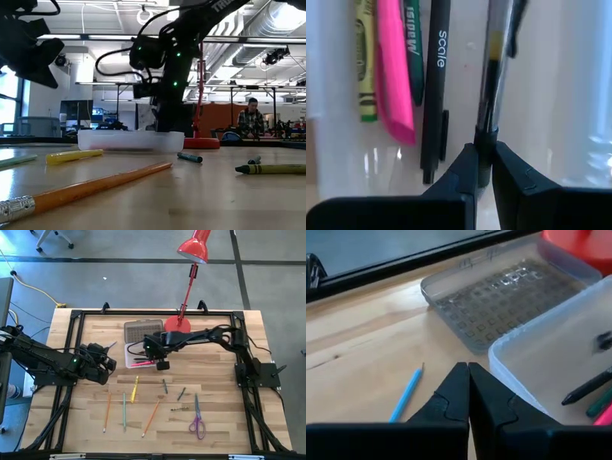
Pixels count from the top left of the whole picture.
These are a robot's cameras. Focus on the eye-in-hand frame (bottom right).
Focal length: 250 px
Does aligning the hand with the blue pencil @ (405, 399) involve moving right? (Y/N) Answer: N.
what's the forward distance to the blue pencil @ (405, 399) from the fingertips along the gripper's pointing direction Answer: 11.0cm in the pointing direction.
